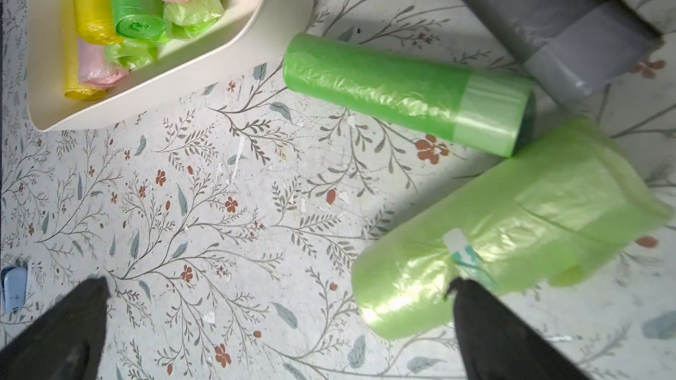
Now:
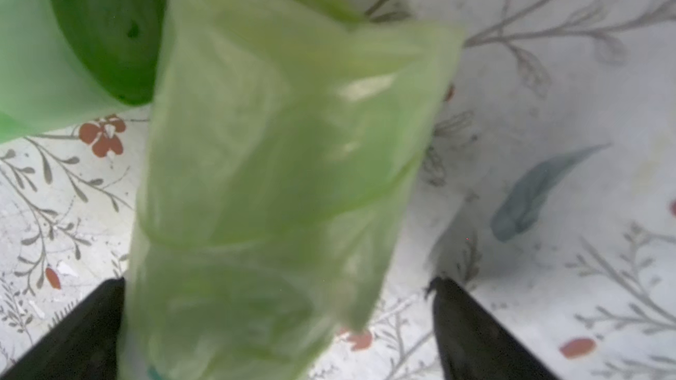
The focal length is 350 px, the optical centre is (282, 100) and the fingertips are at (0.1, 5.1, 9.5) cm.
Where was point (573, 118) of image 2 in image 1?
out of view
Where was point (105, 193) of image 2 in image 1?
[407, 175]
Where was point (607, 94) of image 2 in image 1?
out of view
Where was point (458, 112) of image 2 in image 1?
[654, 257]
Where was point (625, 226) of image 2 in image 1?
out of view
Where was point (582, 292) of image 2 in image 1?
out of view
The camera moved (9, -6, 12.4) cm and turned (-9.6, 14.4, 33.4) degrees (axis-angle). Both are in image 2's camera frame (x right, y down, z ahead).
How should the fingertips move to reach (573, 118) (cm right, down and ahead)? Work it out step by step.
In image 1: out of view, so can't triangulate
Depth by eye ≈ 7.9 cm
Right of the camera = (x - centre x) × depth / focal length = (573 - 282) × 7.9 / 350 = 6.6 cm
Down from the camera = (y - centre y) × depth / focal length = (118 - 100) × 7.9 / 350 = 0.4 cm
From the fingertips = (right, down, depth) - fingertips = (6.6, 0.4, 7.9) - (0.1, 5.1, 9.5) = (6.5, -4.7, -1.6) cm
Is that point where the fingertips would close? no
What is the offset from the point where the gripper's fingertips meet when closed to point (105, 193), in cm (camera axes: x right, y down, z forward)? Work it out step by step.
In image 1: (407, 175)
Lens distortion: small
Corrected for the turn = (407, 175) rotated by (9.6, -14.4, -33.4) degrees = (321, 64)
Parallax in x = 321 - 105 = 216 px
Pixels from centre = 321 - 282 = 39 px
Depth = (focal length × move right - pixels from centre × move ahead) / parallax = (350 × 9 - 39 × 12.4) / 216 = (3150 - 483.6) / 216 = 2666.4 / 216 = 12.3 cm
Right of the camera ≈ -6.2 cm
Down from the camera ≈ 3.0 cm
From the fingertips = (right, down, depth) - fingertips = (-6.2, 3.0, 12.3) - (0.1, 5.1, 9.5) = (-6.3, -2.1, 2.8) cm
Is that point where the fingertips would close? no
